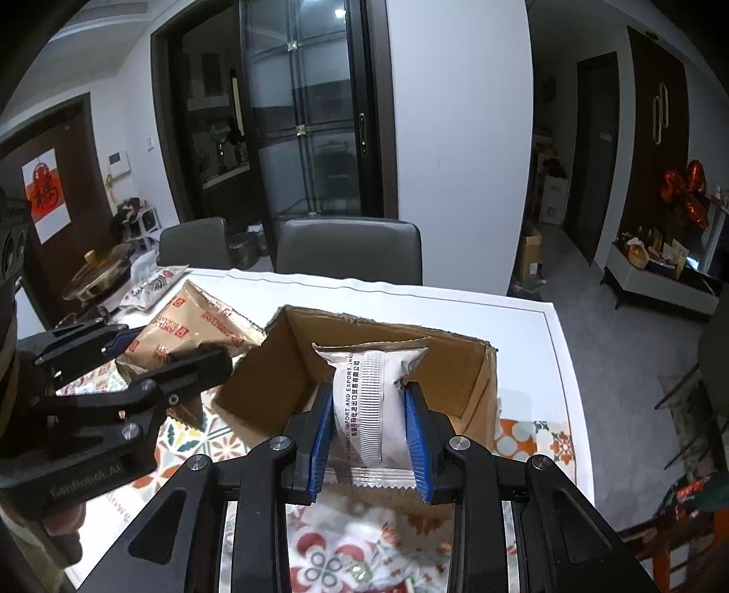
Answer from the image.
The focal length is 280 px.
How far is the surface at 221,357 from me, looking through this camera?

roughly 12.2 cm

How far off is the surface at 533,283 from whoever took this picture?

roughly 130.7 cm

Does the surface at 166,440 lie beyond 50 cm of the camera? Yes or no?

no

Which one is closer to the lens, the surface at 308,428 or the surface at 487,483, in this image?

the surface at 487,483

Tell me how far it is between the surface at 308,428 and the surface at 266,166.

roughly 164.8 cm

How far apart are the surface at 221,357 and the surface at 533,283 in real space, point to point?

roughly 152.7 cm

